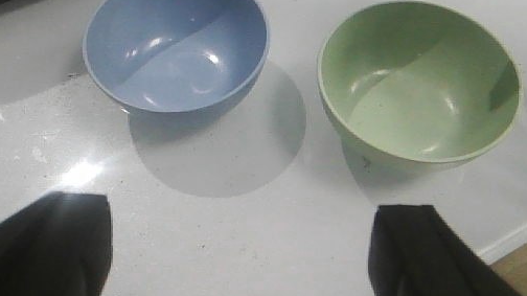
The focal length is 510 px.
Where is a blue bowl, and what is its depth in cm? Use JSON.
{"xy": [176, 44], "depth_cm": 43.4}
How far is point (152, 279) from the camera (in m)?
0.333
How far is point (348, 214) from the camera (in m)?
0.353
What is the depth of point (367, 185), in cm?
36.4
